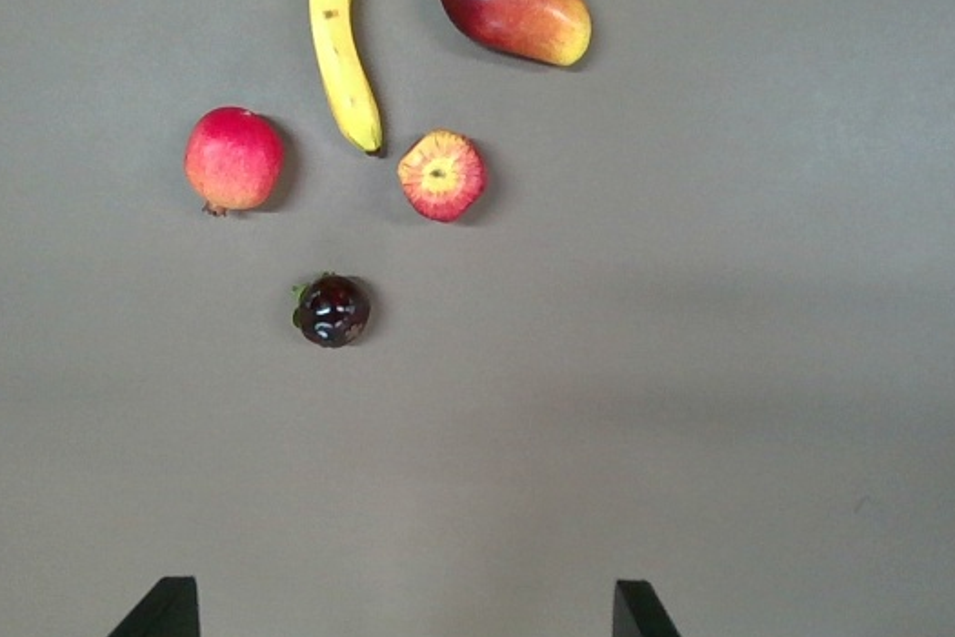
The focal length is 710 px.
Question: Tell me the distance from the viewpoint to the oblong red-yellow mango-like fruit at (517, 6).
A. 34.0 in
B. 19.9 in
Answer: B

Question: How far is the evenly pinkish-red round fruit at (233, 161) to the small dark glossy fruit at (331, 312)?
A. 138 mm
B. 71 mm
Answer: A

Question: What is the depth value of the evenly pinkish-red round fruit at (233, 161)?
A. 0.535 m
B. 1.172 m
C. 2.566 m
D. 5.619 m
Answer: A

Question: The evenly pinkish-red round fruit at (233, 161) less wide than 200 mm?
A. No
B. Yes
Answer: B

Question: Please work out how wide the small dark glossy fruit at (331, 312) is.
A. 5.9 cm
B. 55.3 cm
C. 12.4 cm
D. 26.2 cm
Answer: A

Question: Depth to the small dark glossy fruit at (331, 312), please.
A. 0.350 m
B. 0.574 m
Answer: B

